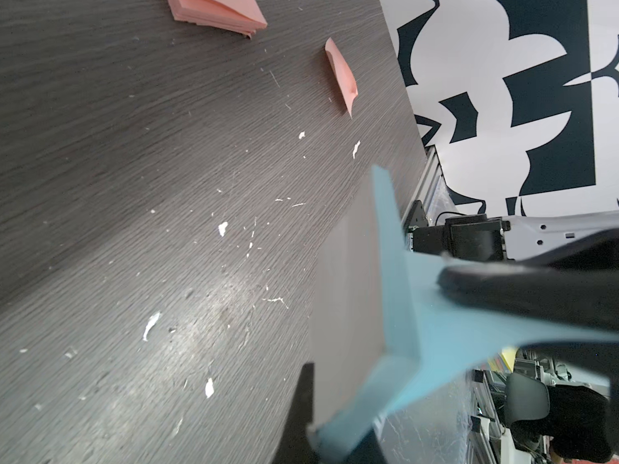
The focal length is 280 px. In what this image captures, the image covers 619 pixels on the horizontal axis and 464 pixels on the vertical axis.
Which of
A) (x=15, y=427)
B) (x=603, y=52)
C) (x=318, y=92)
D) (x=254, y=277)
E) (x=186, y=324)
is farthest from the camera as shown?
(x=603, y=52)

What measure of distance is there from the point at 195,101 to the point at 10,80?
94 mm

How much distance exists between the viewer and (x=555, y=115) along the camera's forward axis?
51.2 centimetres

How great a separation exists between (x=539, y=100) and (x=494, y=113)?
2.94 inches

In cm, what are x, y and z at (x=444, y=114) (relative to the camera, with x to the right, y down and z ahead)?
(30.7, -25.0, 61.1)

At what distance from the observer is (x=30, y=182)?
14.0 cm

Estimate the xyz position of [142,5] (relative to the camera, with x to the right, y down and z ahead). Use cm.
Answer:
(-11.0, -14.1, 18.5)

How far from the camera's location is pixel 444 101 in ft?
1.957

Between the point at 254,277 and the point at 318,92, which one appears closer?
the point at 254,277

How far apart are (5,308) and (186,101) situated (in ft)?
0.481

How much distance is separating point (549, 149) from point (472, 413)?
1.970ft

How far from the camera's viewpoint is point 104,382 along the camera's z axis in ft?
0.510

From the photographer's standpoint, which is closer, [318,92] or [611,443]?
[611,443]

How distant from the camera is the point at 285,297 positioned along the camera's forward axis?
25.7 centimetres

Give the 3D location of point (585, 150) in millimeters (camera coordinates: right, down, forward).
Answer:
(546, -150, 520)

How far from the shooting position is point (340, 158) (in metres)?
0.349

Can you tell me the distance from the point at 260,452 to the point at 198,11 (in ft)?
1.023

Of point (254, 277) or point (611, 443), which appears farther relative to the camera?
point (254, 277)

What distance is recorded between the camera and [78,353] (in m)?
0.148

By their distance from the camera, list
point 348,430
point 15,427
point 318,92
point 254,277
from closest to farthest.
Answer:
point 348,430 → point 15,427 → point 254,277 → point 318,92

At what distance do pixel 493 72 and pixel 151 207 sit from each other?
25.27 inches

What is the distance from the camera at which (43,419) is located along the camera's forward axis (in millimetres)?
138

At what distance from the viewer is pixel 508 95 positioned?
53.3 cm
